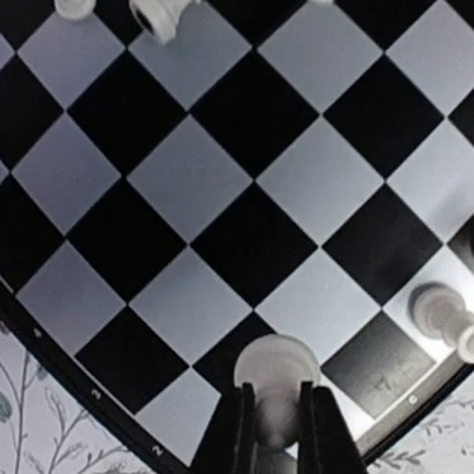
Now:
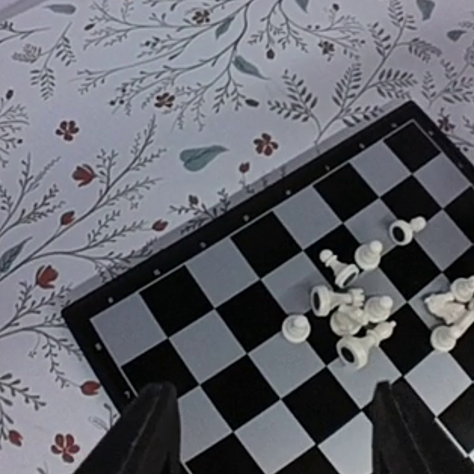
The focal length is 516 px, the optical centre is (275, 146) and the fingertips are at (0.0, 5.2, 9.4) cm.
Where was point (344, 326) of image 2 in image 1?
out of view
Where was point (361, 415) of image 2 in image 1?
[190, 122]
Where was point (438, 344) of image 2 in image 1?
out of view
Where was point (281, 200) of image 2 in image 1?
out of view
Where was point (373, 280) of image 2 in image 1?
out of view
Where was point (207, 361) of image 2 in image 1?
out of view
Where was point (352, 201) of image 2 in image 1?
out of view
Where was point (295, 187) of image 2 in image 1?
out of view
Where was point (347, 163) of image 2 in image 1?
out of view
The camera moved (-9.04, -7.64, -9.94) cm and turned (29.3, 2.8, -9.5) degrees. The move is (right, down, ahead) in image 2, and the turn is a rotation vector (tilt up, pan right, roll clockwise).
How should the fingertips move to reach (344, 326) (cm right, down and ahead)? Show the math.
In image 1: out of view, so can't triangulate
Depth by eye ≈ 27.2 cm
Right of the camera ≈ 3.8 cm
Down from the camera ≈ 10.0 cm
From the fingertips = (right, down, depth) - fingertips = (3.8, 10.0, 27.2) - (0.0, 5.2, 9.4) = (3.8, 4.8, 17.8) cm
Would closing now pinch that exact spot? no
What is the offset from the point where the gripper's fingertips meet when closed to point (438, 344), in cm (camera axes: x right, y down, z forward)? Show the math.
In image 1: out of view, so can't triangulate
Depth by eye ≈ 27.4 cm
Right of the camera ≈ 9.5 cm
Down from the camera ≈ 11.5 cm
From the fingertips = (right, down, depth) - fingertips = (9.5, 11.5, 27.4) - (0.0, 5.2, 9.4) = (9.5, 6.3, 18.0) cm
Would closing now pinch that exact spot? no
